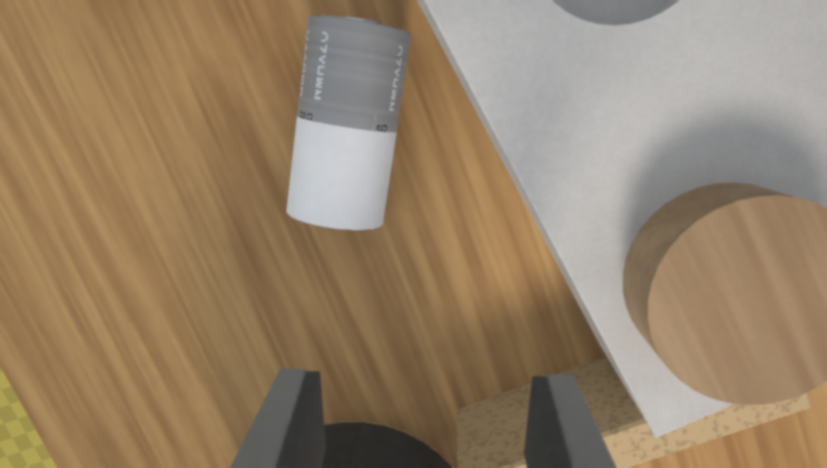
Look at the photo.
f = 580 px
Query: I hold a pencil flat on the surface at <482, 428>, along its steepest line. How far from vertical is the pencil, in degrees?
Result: 0
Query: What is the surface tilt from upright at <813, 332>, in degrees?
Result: 90
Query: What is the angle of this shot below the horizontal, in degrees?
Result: 76
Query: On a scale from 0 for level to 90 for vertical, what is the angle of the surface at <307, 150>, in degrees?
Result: 33
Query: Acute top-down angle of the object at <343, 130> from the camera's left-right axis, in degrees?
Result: 81
